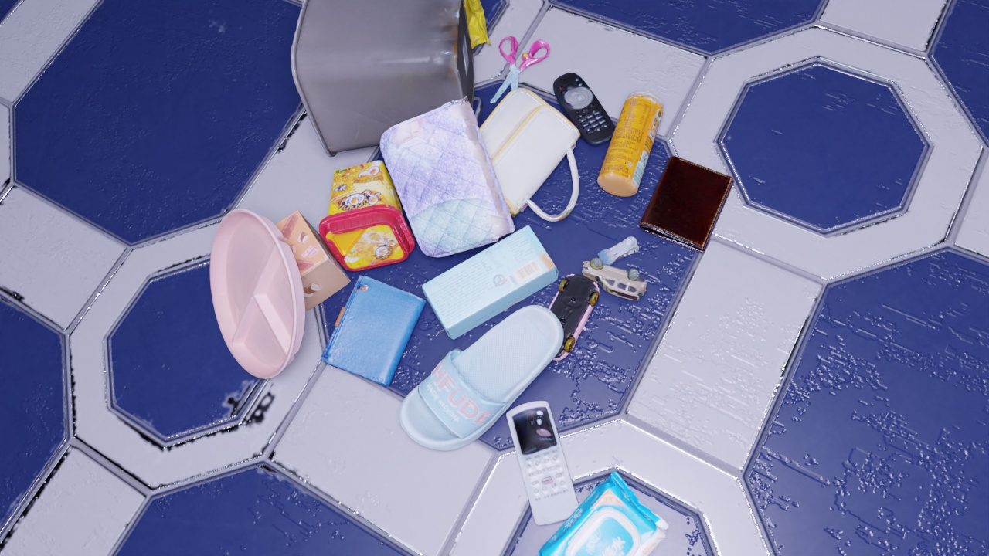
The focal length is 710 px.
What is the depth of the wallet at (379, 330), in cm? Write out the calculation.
Opposite edges: (391, 285), (353, 374)
Real size ~ 13.2 cm
Apparent size = sqrt((391 - 353)**2 + (374 - 285)**2) = 97 px
Distance from the camera = focal length * real size / apparent size = 710 * 13.2 / 97 = 96.6 cm
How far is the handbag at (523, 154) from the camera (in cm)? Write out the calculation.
Opposite edges: (516, 88), (516, 215)
Real size ~ 18.2 cm
Apparent size = 215 - 88 = 127 px
Distance from the camera = focal length * real size / apparent size = 710 * 18.2 / 127 = 101.7 cm
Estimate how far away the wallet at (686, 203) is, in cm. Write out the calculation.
Opposite edges: (702, 166), (670, 240)
Real size ~ 11.1 cm
Apparent size = sqrt((702 - 670)**2 + (240 - 166)**2) = 81 px
Distance from the camera = focal length * real size / apparent size = 710 * 11.1 / 81 = 97.3 cm
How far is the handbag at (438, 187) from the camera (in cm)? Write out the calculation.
Opposite edges: (422, 113), (471, 249)
Real size ~ 19.8 cm
Apparent size = sqrt((471 - 422)**2 + (249 - 113)**2) = 145 px
Distance from the camera = focal length * real size / apparent size = 710 * 19.8 / 145 = 97.0 cm
